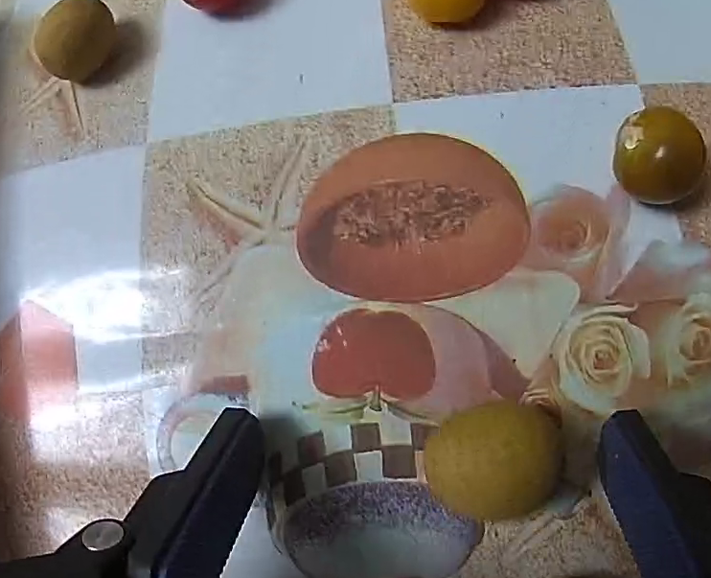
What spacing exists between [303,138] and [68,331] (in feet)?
0.253

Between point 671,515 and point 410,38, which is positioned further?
point 410,38

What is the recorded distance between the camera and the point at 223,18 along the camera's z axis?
15.7 cm

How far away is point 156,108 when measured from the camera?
15.1 centimetres

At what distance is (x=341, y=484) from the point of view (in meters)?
0.121

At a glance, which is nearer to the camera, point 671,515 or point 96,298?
point 671,515

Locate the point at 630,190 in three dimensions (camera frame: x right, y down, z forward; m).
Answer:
(0.061, -0.022, 0.121)

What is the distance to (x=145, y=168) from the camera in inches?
5.76

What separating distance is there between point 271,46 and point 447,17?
48 millimetres

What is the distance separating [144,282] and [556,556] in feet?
0.372

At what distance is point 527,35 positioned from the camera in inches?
5.65

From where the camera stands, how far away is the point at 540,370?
0.122 m

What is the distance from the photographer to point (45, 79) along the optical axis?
0.161 meters

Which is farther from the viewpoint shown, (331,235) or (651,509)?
(331,235)

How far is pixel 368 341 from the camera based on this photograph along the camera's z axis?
0.128m

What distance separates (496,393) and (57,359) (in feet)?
0.350

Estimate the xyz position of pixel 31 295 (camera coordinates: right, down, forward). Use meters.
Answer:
(-0.087, 0.003, 0.142)

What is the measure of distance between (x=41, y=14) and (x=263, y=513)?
0.573ft

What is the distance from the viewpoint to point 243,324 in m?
0.133

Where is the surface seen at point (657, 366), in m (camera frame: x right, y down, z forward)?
(0.067, 0.018, 0.119)

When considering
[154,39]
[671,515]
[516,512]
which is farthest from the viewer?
[154,39]

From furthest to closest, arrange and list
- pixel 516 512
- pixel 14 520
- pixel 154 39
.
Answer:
pixel 154 39 > pixel 14 520 > pixel 516 512

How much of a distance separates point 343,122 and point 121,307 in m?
0.071
